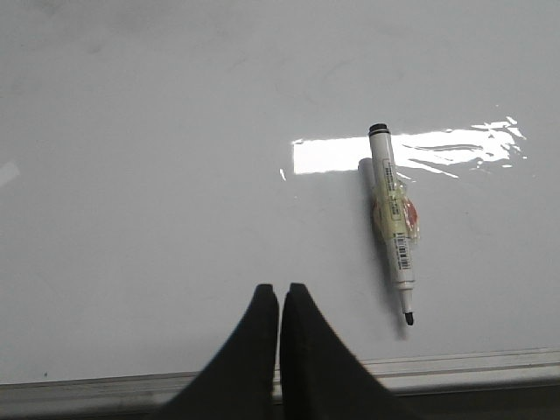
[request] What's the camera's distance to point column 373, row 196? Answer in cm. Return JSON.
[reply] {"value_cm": 31.5}
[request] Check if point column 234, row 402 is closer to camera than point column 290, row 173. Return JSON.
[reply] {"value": true}
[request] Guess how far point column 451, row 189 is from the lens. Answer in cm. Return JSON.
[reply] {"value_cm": 31.8}
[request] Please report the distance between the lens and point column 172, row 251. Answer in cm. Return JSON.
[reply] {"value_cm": 29.8}
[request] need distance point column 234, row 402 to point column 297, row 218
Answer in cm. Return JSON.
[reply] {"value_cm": 24.4}
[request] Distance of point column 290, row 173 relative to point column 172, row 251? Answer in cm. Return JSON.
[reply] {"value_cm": 10.1}
